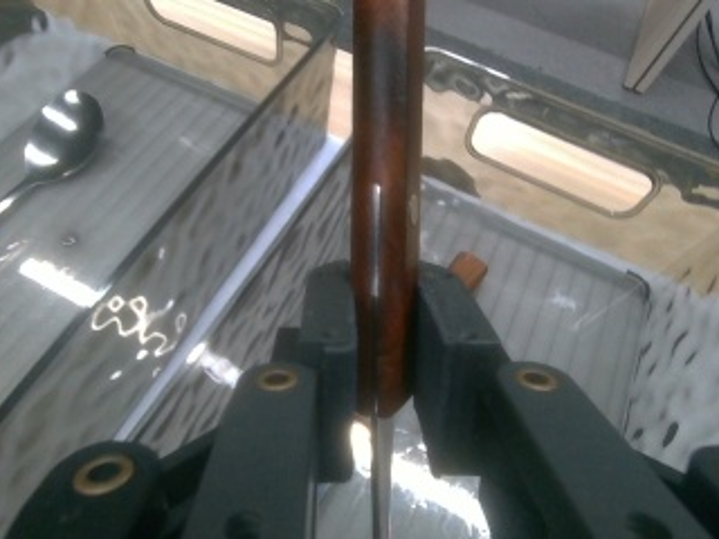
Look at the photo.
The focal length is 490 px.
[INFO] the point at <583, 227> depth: 9.9 inches
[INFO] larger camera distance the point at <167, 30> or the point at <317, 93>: The point at <167, 30>
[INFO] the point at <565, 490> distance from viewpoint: 2.0 inches
